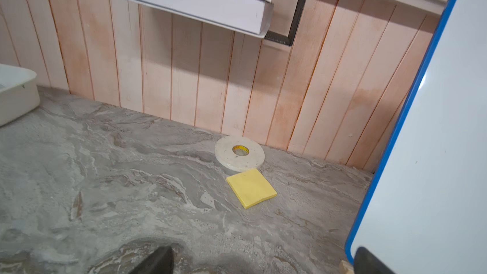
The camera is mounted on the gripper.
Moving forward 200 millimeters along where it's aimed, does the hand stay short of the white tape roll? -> Yes.
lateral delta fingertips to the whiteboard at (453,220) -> Right by 196 millimeters.
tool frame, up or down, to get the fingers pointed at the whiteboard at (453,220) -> Down.
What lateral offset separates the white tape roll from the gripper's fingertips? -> Left by 35 millimeters.
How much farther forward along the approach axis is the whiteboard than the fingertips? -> 85 millimeters.
